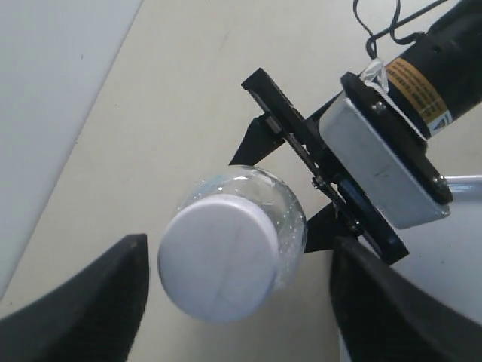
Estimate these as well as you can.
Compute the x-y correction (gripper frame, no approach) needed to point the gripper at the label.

Right 0.099 meters, then up 0.042 meters

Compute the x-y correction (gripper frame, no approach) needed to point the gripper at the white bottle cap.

Left 0.008 meters, then up 0.006 meters

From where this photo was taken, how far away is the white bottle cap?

About 0.111 meters

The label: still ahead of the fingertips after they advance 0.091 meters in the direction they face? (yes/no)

Yes

